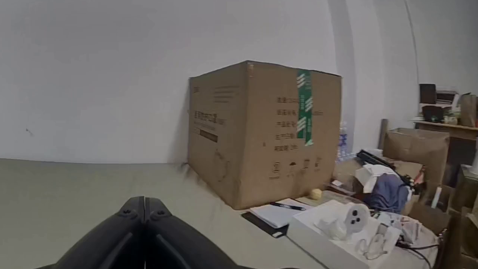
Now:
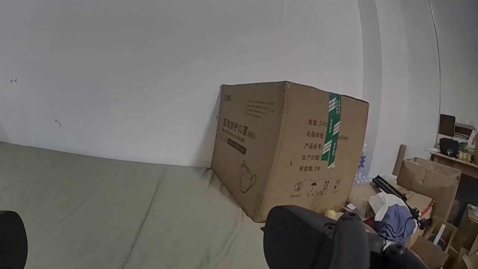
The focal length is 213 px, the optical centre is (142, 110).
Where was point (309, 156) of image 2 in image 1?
[283, 135]
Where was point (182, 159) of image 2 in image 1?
[158, 157]
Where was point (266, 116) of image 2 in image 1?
[232, 100]
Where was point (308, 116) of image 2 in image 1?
[276, 94]
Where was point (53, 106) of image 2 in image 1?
[23, 116]
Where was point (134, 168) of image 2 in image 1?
[108, 170]
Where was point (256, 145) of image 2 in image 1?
[226, 131]
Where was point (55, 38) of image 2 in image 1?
[20, 48]
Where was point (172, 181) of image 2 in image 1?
[146, 178]
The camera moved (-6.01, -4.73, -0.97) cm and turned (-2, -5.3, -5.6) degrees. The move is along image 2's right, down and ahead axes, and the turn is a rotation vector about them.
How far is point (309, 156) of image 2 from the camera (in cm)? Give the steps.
Same point in image 1: (283, 135)
Lens distortion: too large to triangulate
Estimated depth ≈ 59.2 cm
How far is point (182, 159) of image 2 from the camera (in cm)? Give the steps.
Same point in image 1: (158, 157)
Lens distortion: small
Without the rotation = (158, 157) rotated by (2, 5.3, 5.6) degrees = (173, 152)
Parallax in x = 173 - 182 = -9 px, too small to triangulate
Estimated depth ≈ 122.3 cm
